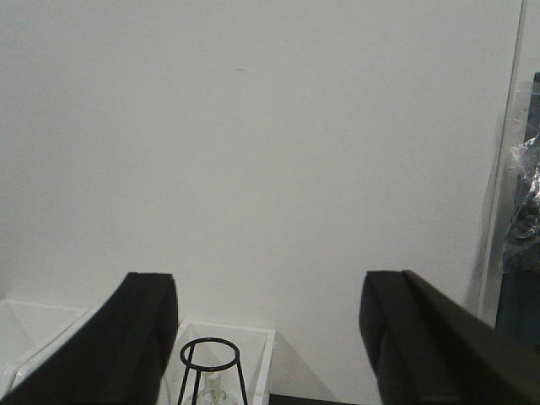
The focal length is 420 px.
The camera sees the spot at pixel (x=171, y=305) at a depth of 10.6 cm.
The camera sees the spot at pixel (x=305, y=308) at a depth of 68.7 cm.
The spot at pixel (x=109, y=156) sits 68.5 cm from the camera.
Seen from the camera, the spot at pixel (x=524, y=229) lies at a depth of 56.0 cm.
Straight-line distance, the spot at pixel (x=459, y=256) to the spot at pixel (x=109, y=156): 58.0 cm.
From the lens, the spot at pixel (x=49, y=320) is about 71.7 cm away.
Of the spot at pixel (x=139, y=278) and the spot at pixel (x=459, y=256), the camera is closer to the spot at pixel (x=139, y=278).
